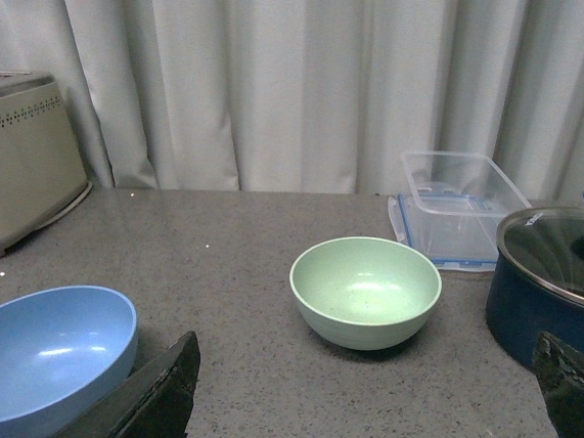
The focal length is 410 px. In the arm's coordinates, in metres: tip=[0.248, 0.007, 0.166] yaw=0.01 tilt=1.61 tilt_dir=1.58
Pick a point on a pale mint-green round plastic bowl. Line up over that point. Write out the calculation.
Pale mint-green round plastic bowl: pixel (366, 292)
Going straight down, the gripper lands: below the picture
Error right in the picture ≈ 0.032 m
Error up in the picture ≈ 0.285 m
Picture right, in the arm's axes = (cos(yaw), sin(yaw)) = (cos(0.01), sin(0.01)) = (1.000, 0.010)
Picture up, in the arm's axes = (-sin(yaw), cos(yaw)) = (-0.010, 1.000)
Move = error right · picture right + error up · picture up = 0.032 · (1.000, 0.010) + 0.285 · (-0.010, 1.000) = (0.029, 0.285) m
New position = tip + move = (0.248, 0.007) + (0.029, 0.285) = (0.277, 0.292) m
Length of the move = √(0.029² + 0.285²) = 0.286 m
Lined up to begin with (within 0.02 m)? 0.286 ≥ 0.02, so no
